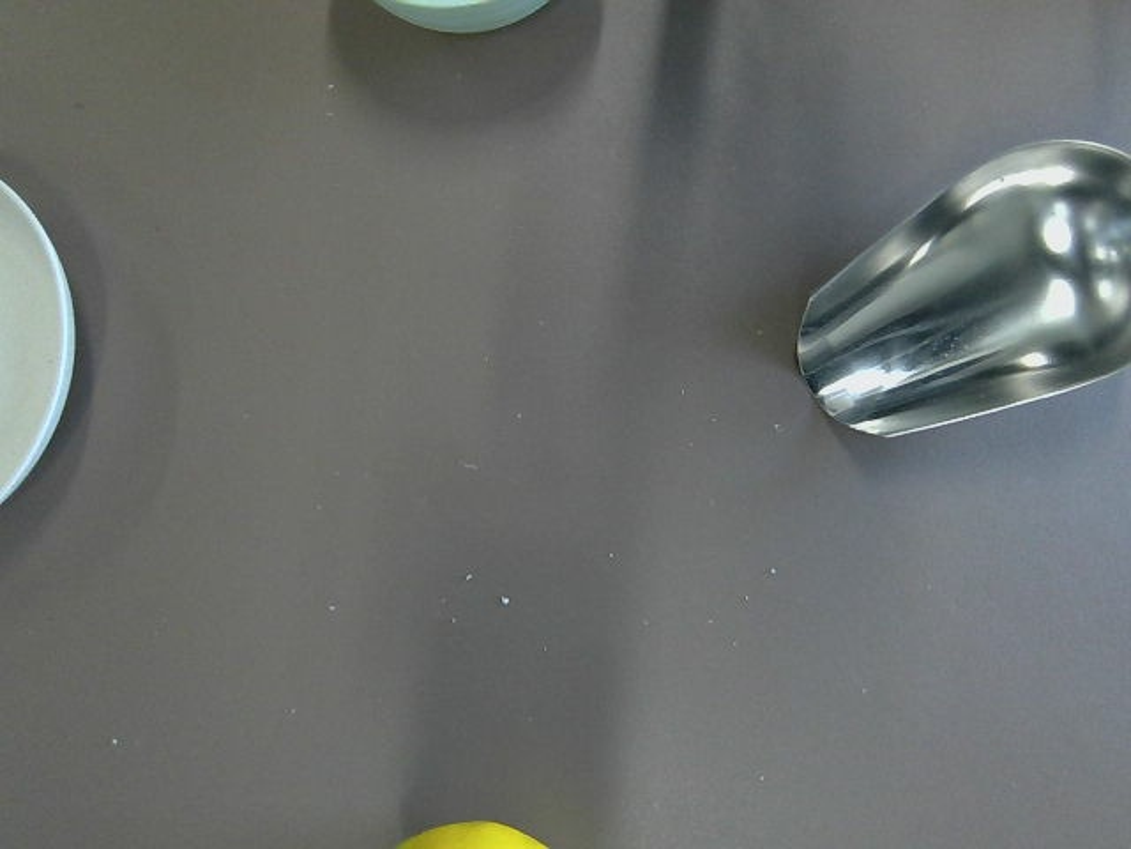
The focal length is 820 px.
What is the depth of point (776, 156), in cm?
37.2
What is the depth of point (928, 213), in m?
0.336
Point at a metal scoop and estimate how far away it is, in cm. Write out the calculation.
Position in the image: (992, 305)
Opposite edges: (945, 191), (1004, 406)
Apparent size = sqrt((1004 - 945)**2 + (406 - 191)**2) = 223 px
Actual size ~ 9.1 cm
Distance from the camera = focal length * actual size / apparent size = 820 * 9.1 / 223 = 33.5 cm
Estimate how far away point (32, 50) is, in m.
0.419
